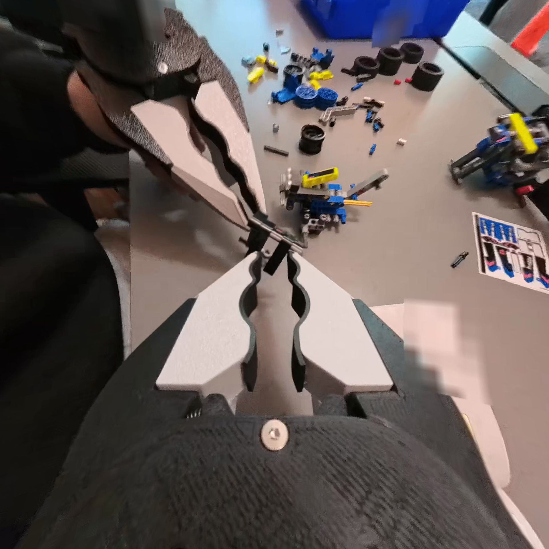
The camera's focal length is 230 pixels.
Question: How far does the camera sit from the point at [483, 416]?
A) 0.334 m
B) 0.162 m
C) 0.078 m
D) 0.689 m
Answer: B) 0.162 m

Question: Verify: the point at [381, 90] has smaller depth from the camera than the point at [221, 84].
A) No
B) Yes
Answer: A) No

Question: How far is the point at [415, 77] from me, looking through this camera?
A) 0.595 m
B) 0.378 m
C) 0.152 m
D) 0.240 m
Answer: B) 0.378 m

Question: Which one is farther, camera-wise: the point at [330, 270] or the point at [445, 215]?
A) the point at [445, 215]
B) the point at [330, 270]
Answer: A) the point at [445, 215]

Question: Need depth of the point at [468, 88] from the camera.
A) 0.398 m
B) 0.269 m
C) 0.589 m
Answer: A) 0.398 m

